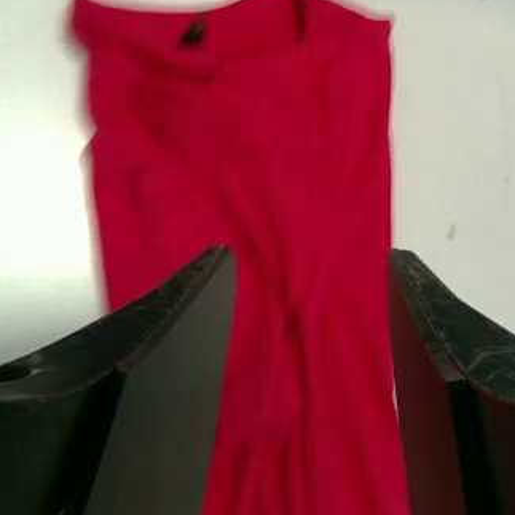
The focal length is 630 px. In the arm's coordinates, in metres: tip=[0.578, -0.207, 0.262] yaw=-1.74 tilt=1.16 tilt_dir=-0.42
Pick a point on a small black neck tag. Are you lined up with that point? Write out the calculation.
Small black neck tag: pixel (195, 34)
Spot straight below the gripper: (115, 296)
Offset right in the picture: about 0.034 m
Offset up in the picture: about 0.163 m
Picture right, in the arm's axes = (cos(yaw), sin(yaw)) = (cos(-1.74), sin(-1.74)) = (-0.168, -0.986)
Picture up, in the arm's axes = (-sin(yaw), cos(yaw)) = (0.986, -0.168)
Move = offset right * picture right + offset up * picture up = 0.034 * (-0.168, -0.986) + 0.163 * (0.986, -0.168) = (0.155, -0.061) m
Goal = tip + move = (0.578, -0.207) + (0.155, -0.061) = (0.733, -0.268) m
Length of the move = sqrt(0.155^2 + (-0.061)^2) = 0.167 m
Lined up (within 0.02 m)? 0.167 >= 0.02, so no
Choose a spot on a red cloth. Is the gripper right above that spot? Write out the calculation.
Red cloth: pixel (241, 114)
Spot straight below the gripper: (115, 296)
Offset right in the picture: about 0.066 m
Offset up in the picture: about 0.115 m
Picture right, in the arm's axes = (cos(yaw), sin(yaw)) = (cos(-1.74), sin(-1.74)) = (-0.168, -0.986)
Picture up, in the arm's axes = (-sin(yaw), cos(yaw)) = (0.986, -0.168)
Move = offset right * picture right + offset up * picture up = 0.066 * (-0.168, -0.986) + 0.115 * (0.986, -0.168) = (0.102, -0.084) m
Goal = tip + move = (0.578, -0.207) + (0.102, -0.084) = (0.680, -0.291) m
Length of the move = sqrt(0.102^2 + (-0.084)^2) = 0.132 m
Lined up (within 0.02 m)? 0.132 >= 0.02, so no
